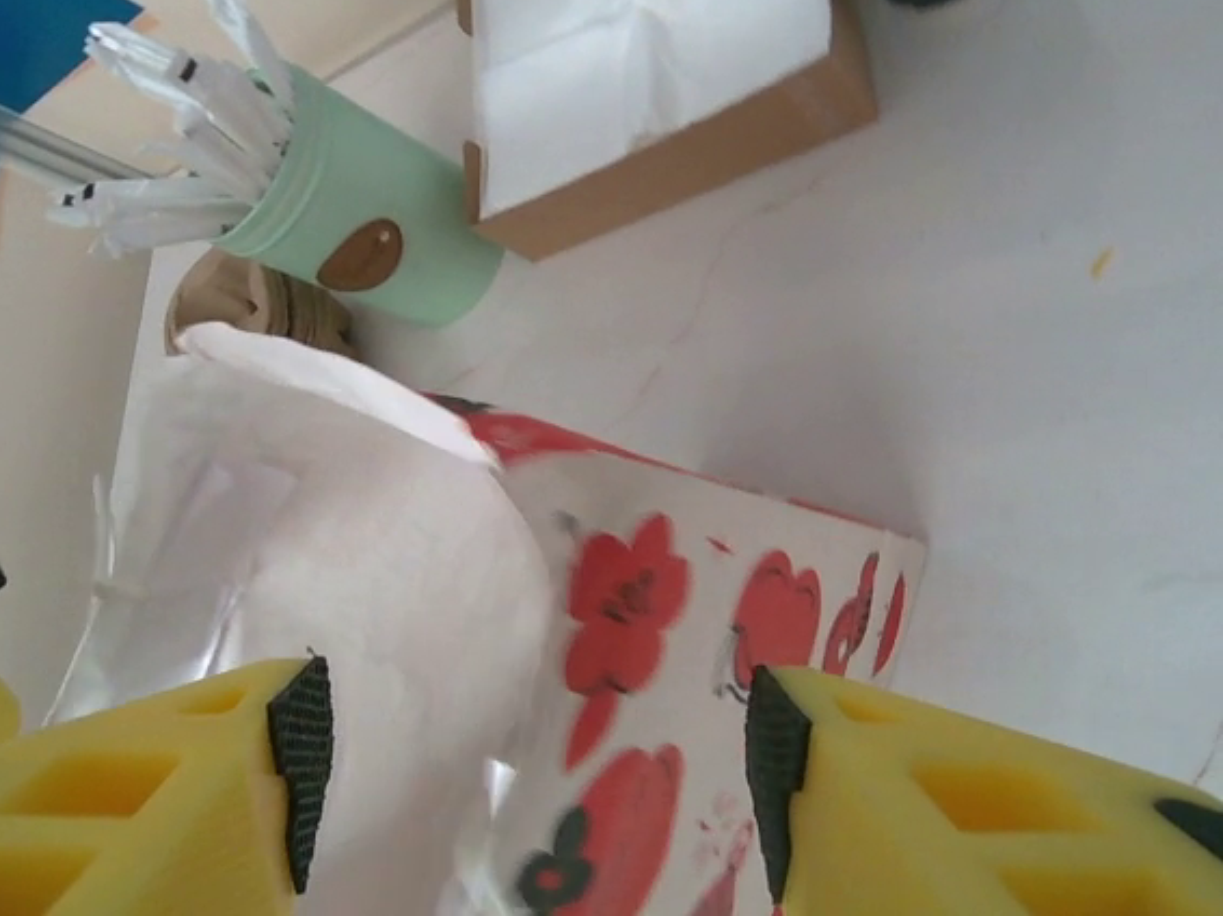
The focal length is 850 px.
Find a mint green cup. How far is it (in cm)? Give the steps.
Position in the image: (361, 214)
Edge pixels: (340, 289), (410, 139)
Span in pixels = sqrt((410 - 340)^2 + (289 - 139)^2) = 166 px
Physical span: about 9.3 cm
Distance = focal length * physical span / span in pixels = 850 * 9.3 / 166 = 47.6 cm
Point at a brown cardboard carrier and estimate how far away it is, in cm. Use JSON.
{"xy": [826, 100], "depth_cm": 37.0}
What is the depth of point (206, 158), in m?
0.374
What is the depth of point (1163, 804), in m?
0.063
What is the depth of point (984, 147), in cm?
35.1
